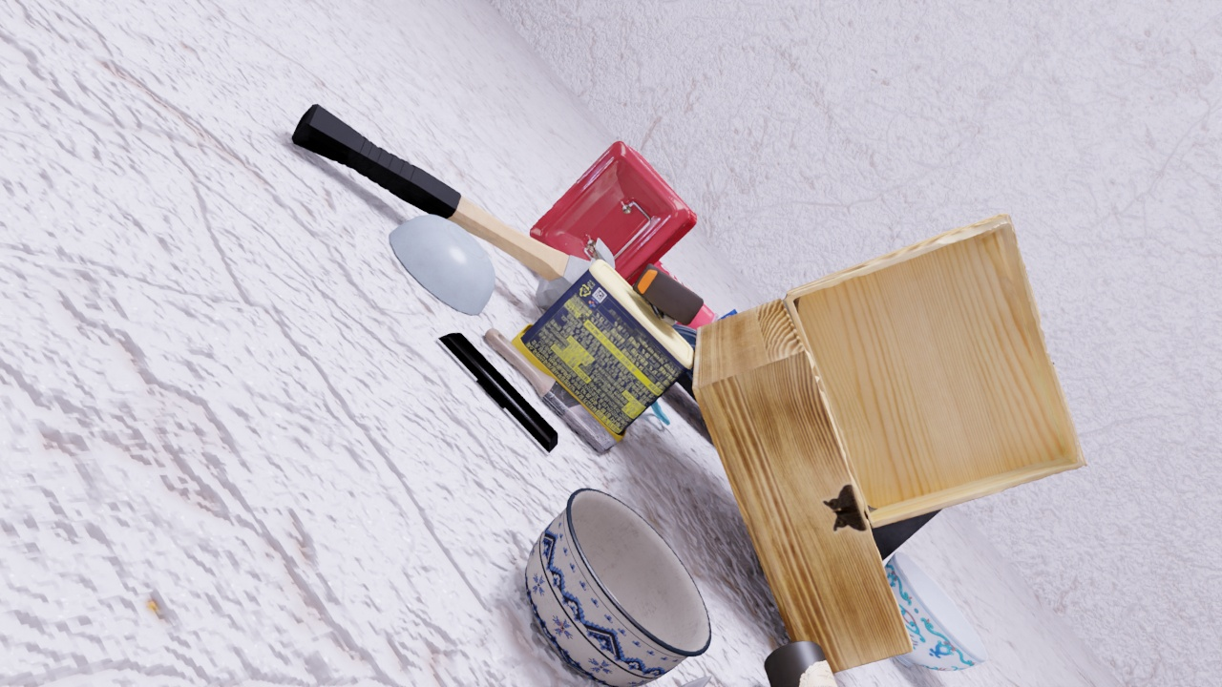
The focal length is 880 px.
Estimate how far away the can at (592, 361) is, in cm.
80.6
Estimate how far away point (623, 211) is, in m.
0.97
